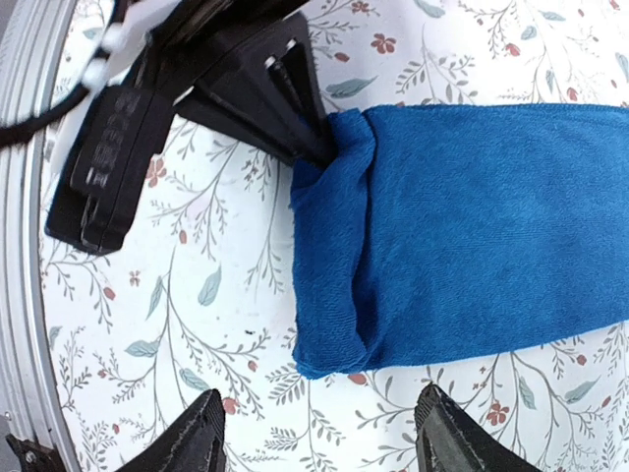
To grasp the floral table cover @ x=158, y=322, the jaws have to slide left.
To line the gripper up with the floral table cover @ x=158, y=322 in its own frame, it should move 9.9 cm left and 4.3 cm down.
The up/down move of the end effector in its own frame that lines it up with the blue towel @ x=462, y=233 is 1.6 cm up.
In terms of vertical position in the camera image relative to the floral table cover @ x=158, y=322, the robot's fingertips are further down.
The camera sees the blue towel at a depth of 16.7 cm.
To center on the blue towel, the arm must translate right.
